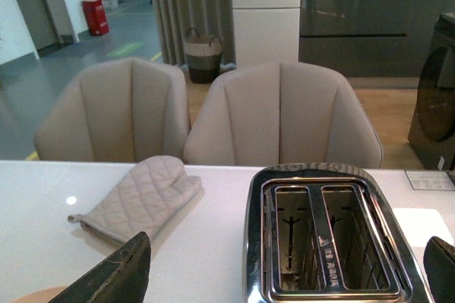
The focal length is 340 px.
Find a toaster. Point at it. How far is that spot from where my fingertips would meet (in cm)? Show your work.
Where the fingertips would meet: at (285, 246), depth ≈ 10.0 cm
Toaster: at (337, 297), depth ≈ 26.2 cm
Forward = object depth - fingertip depth = 26.2 - 10.0 = 16.2 cm
Right of the fingertips ≈ 5.3 cm
Down from the fingertips ≈ 7.7 cm
Total distance = √(forward² + right² + down²) = √(16.2² + 5.3² + 7.7²) = 18.7 cm
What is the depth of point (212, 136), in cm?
85.6
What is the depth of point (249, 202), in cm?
37.3
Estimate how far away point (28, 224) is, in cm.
62.1
